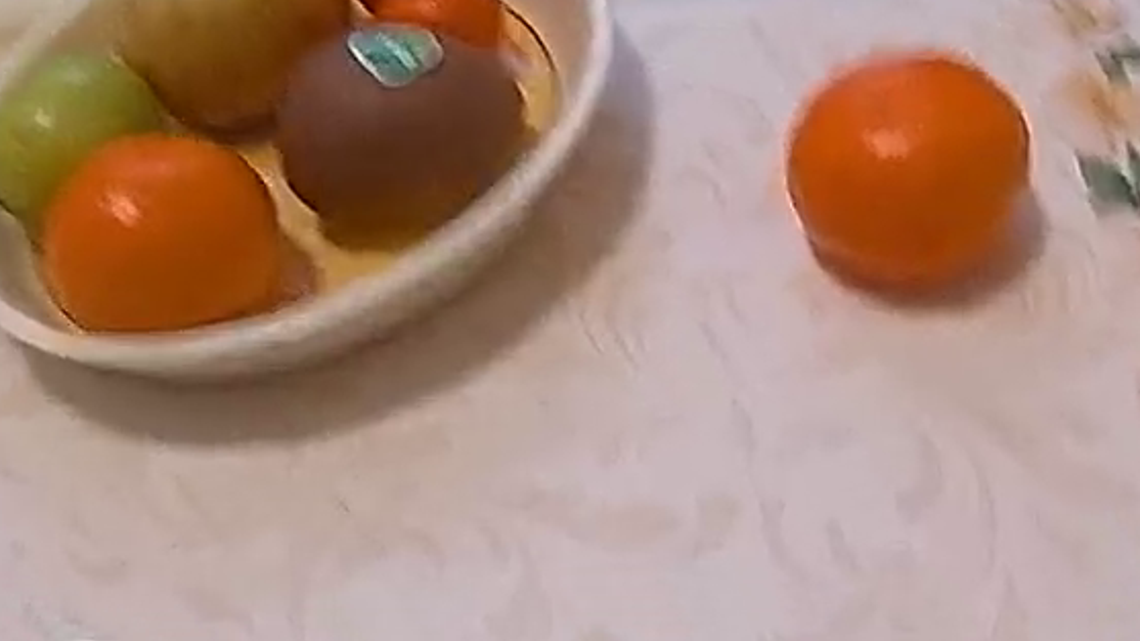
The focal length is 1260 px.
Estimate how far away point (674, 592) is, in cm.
25.9
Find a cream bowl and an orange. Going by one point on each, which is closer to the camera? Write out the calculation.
Cream bowl: at (559, 11), depth ≈ 36.0 cm
Orange: at (907, 173), depth ≈ 28.0 cm
Depths: 28.0 < 36.0
Closer: orange
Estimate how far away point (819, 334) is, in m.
0.297
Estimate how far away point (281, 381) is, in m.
0.307
